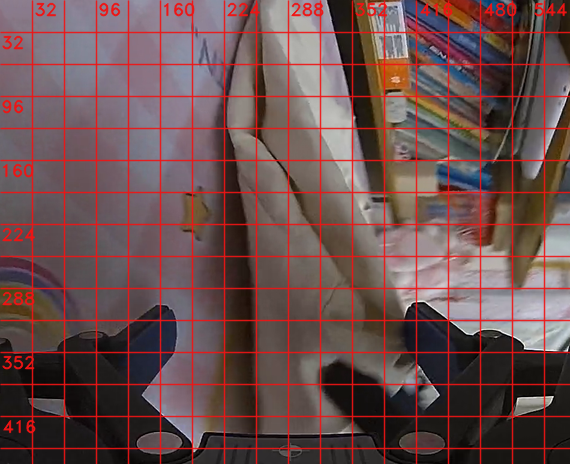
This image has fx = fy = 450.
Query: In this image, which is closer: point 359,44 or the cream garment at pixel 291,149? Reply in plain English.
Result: It looks like the cream garment at pixel 291,149 is nearer.
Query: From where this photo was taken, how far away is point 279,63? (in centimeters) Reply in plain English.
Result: About 22.7 cm from the camera.
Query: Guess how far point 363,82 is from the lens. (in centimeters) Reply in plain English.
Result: Somewhere near 59.6 cm.
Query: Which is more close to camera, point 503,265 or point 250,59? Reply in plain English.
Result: Point 250,59 is closest.
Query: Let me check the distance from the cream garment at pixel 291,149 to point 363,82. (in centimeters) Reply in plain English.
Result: I get 43.1 cm.
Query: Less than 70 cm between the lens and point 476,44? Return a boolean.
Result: true
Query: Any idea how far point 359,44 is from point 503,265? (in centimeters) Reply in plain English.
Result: roughly 70.9 cm
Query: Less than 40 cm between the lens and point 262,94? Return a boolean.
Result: true
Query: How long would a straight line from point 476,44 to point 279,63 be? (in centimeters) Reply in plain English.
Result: Around 44.9 cm, point to point.
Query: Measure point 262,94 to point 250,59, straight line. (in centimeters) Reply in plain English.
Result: Best guess: 2.2 cm.
